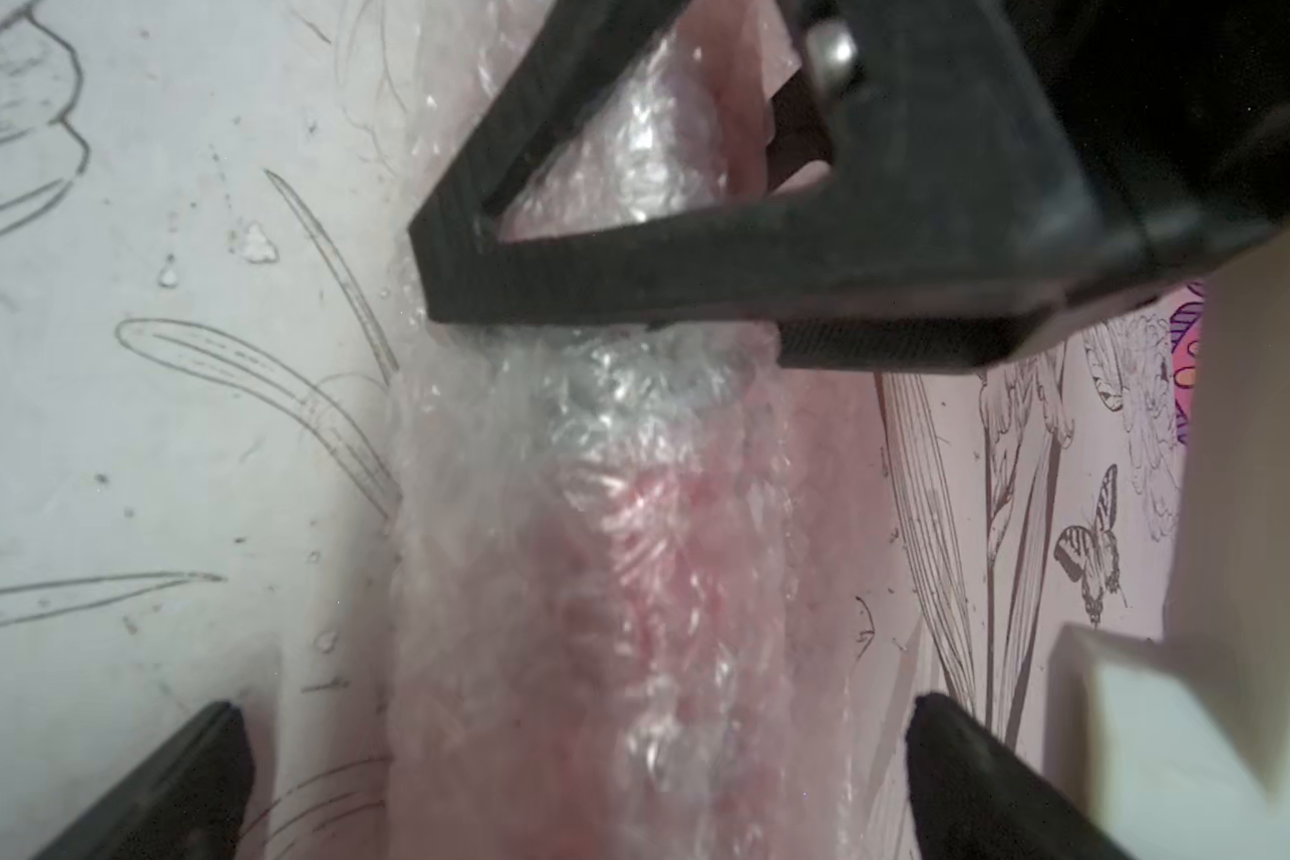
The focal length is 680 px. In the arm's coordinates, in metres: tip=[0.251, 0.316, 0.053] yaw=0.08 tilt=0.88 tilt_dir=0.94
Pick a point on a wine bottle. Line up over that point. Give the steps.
Wine bottle: at (631, 536)
Where the gripper would land: (582, 741)
Offset right in the picture ~ 0.001 m
Offset up in the picture ~ 0.027 m
Picture right, in the arm's axes = (cos(yaw), sin(yaw)) = (cos(0.08), sin(0.08)) = (0.997, 0.080)
Picture up, in the arm's axes = (-sin(yaw), cos(yaw)) = (-0.080, 0.997)
Move = offset right * picture right + offset up * picture up = 0.001 * (0.997, 0.080) + 0.027 * (-0.080, 0.997) = (-0.001, 0.027) m
New position = tip + move = (0.251, 0.316) + (-0.001, 0.027) = (0.250, 0.343) m
Distance to move = sqrt((-0.001)**2 + 0.027**2) = 0.027 m
Already lined up (within 0.02 m)? 0.027 >= 0.02, so no
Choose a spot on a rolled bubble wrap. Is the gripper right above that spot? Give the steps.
Rolled bubble wrap: at (600, 651)
Where the gripper would land: (582, 741)
Offset right in the picture ~ -0.002 m
Offset up in the picture ~ 0.013 m
Picture right, in the arm's axes = (cos(yaw), sin(yaw)) = (cos(0.08), sin(0.08)) = (0.997, 0.080)
Picture up, in the arm's axes = (-sin(yaw), cos(yaw)) = (-0.080, 0.997)
Move = offset right * picture right + offset up * picture up = -0.002 * (0.997, 0.080) + 0.013 * (-0.080, 0.997) = (-0.003, 0.013) m
New position = tip + move = (0.251, 0.316) + (-0.003, 0.013) = (0.248, 0.329) m
Distance to move = sqrt((-0.003)**2 + 0.013**2) = 0.013 m
Lined up (within 0.02 m)? 0.013 < 0.02, so yes
